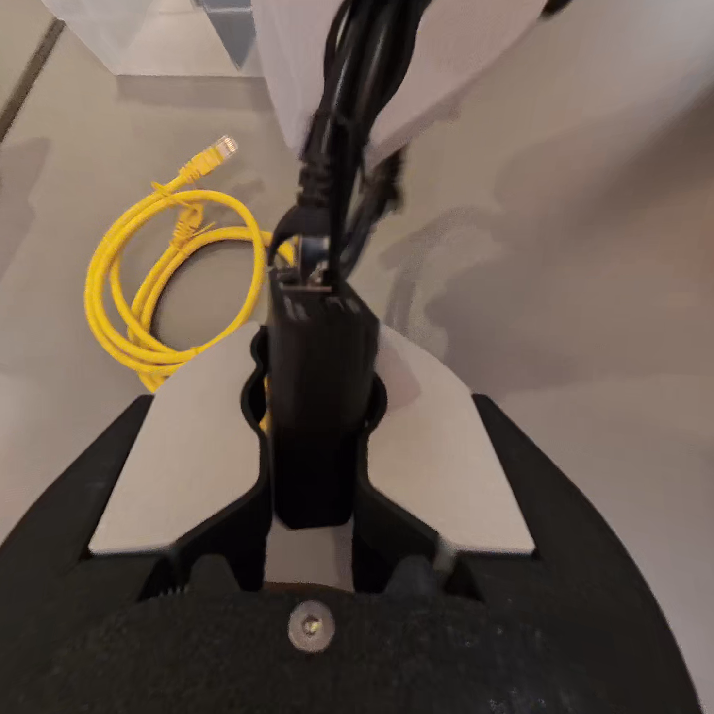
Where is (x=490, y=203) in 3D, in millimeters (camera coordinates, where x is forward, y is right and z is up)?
(231, 75, 88)

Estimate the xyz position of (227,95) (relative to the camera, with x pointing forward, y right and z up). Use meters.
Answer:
(0.293, -0.101, 0.204)

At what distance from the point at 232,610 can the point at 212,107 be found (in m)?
0.347

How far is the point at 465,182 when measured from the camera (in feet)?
0.779

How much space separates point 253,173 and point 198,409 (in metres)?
0.234

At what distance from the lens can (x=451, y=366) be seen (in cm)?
20.9

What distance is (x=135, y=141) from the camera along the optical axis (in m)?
0.298

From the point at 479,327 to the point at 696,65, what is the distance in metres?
0.189

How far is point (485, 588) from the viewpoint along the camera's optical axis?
0.194ft

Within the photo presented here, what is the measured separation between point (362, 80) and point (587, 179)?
186mm

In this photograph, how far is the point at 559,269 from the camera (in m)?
0.215

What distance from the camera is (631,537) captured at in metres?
0.178

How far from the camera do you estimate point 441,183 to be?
24.1 centimetres

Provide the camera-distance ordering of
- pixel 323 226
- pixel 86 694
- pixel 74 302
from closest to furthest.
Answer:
pixel 86 694 < pixel 323 226 < pixel 74 302

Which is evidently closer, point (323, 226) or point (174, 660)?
point (174, 660)

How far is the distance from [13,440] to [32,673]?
27.4 centimetres

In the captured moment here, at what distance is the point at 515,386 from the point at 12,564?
197mm

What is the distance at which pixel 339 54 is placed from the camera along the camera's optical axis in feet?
0.287

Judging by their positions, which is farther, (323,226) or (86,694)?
(323,226)

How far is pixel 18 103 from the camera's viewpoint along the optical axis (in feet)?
1.123

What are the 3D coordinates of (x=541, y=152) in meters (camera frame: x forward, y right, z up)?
(0.234, 0.104, 0.118)

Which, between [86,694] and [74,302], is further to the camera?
[74,302]

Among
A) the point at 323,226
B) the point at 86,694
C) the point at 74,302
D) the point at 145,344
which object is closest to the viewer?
the point at 86,694
